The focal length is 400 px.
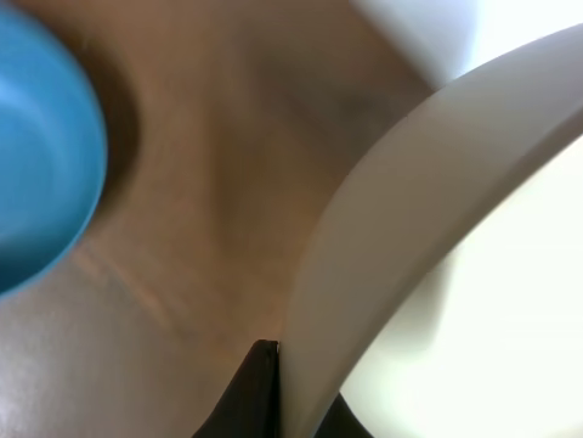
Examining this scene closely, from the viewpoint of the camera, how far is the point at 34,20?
0.276 meters

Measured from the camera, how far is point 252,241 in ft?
1.083

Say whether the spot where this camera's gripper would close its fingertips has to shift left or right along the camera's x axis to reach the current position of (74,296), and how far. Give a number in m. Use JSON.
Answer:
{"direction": "left", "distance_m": 0.149}

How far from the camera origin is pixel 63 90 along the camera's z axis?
9.36 inches

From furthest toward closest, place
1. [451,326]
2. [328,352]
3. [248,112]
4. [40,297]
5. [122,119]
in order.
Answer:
[248,112], [122,119], [40,297], [451,326], [328,352]

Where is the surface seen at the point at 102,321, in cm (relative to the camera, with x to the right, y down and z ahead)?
(-13.7, 7.4, 27.8)

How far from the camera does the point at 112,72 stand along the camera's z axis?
0.973 ft

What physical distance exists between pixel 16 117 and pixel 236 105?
0.535 ft

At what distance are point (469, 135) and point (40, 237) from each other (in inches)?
10.85

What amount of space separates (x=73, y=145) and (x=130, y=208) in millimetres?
59

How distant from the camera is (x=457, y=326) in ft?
0.448

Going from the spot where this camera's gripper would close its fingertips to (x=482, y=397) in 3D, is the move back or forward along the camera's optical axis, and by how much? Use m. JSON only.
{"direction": "forward", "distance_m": 0.053}

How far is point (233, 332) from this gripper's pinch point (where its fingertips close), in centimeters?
23.3

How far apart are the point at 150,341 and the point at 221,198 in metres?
0.123

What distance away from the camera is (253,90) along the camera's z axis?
1.129 ft

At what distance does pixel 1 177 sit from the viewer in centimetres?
25.8

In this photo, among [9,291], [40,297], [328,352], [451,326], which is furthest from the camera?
[40,297]

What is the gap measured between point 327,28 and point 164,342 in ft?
1.045

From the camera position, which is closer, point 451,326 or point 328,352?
point 328,352

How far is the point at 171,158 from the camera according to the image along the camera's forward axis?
309 millimetres

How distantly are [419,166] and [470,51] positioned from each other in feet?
1.191

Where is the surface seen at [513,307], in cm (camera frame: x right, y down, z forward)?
(7.5, 3.0, 13.6)

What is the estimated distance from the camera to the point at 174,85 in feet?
1.035

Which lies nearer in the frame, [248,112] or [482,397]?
[482,397]

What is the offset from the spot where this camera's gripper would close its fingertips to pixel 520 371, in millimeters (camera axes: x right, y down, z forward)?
(89, 22, 52)

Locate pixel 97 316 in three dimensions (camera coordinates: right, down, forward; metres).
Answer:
(-0.140, 0.070, 0.277)

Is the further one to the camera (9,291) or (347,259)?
(9,291)
